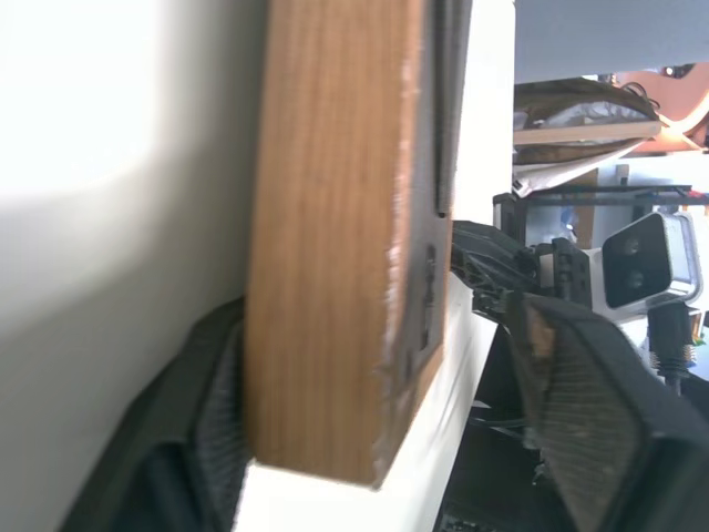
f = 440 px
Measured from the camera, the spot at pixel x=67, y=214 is 6.3 cm away.
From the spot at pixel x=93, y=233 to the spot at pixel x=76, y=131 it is 1.5 cm.
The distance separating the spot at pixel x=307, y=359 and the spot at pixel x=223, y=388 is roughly 1.3 cm.
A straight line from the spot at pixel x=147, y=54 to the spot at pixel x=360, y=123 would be 3.7 cm long.
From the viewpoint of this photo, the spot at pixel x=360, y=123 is 6.9 cm away.
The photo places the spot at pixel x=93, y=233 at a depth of 6.6 cm.
